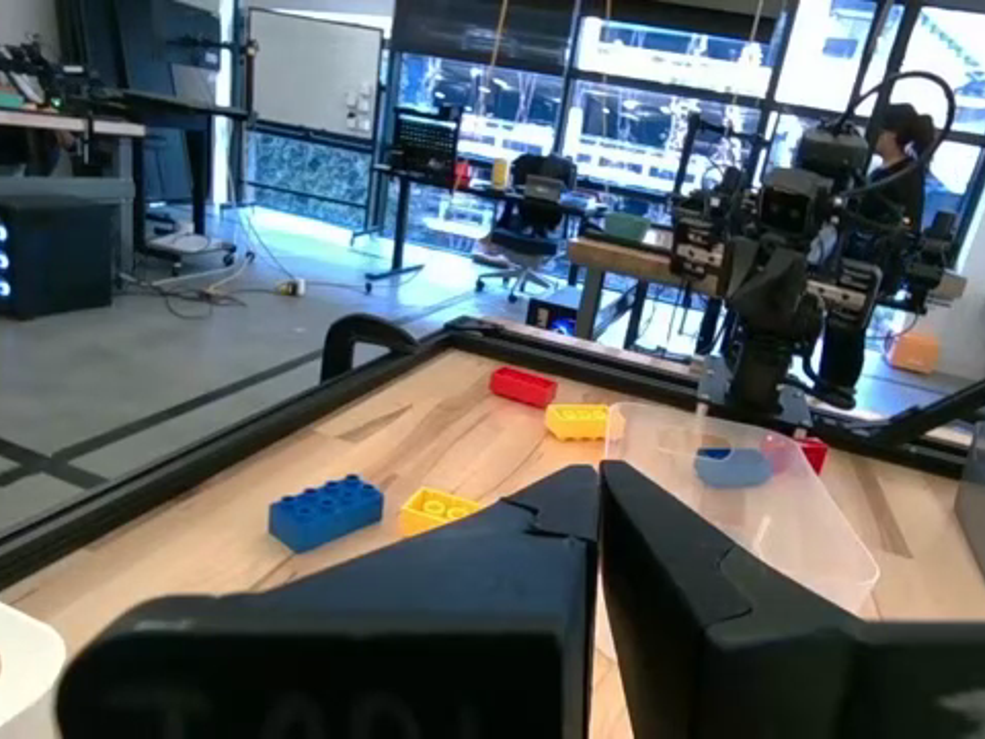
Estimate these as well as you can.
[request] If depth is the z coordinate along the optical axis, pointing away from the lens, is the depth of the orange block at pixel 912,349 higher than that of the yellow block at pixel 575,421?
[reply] yes
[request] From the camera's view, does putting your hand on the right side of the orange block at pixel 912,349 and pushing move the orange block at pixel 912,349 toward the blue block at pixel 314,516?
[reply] yes
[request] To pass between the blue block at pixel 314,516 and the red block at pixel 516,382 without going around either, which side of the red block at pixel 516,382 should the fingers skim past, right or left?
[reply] left
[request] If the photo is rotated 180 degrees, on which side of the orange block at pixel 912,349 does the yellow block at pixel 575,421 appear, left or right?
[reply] right
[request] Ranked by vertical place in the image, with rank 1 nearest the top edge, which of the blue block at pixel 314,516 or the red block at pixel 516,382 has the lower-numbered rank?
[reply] the red block
